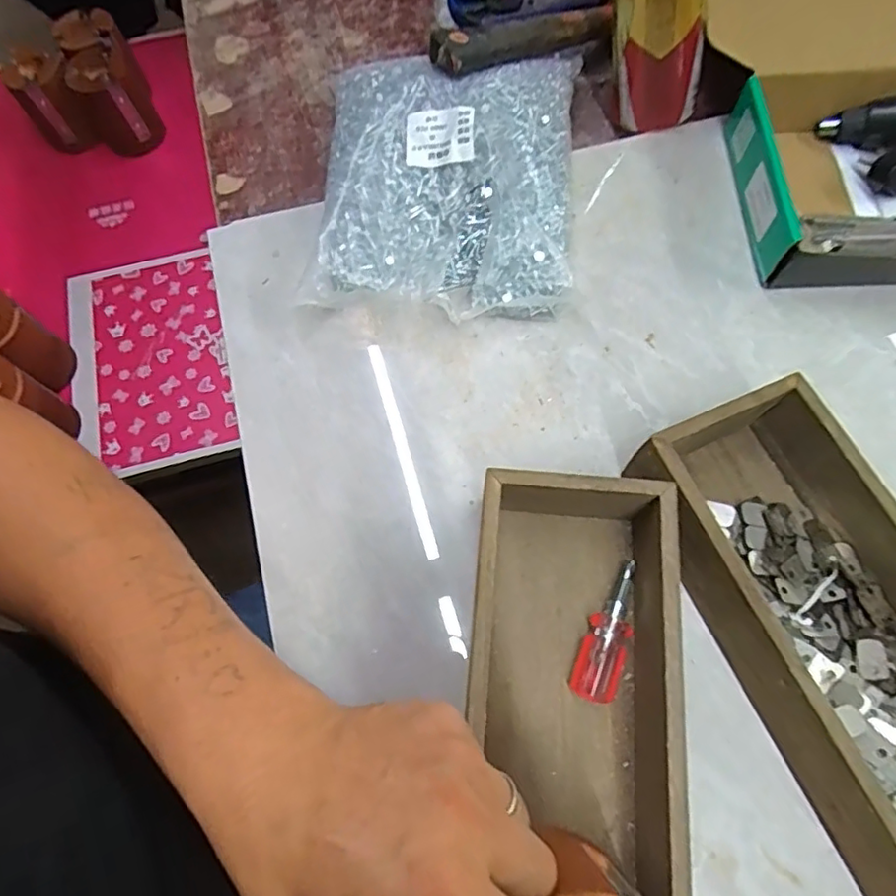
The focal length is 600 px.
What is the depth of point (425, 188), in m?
0.41
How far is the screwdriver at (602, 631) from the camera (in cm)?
33.5
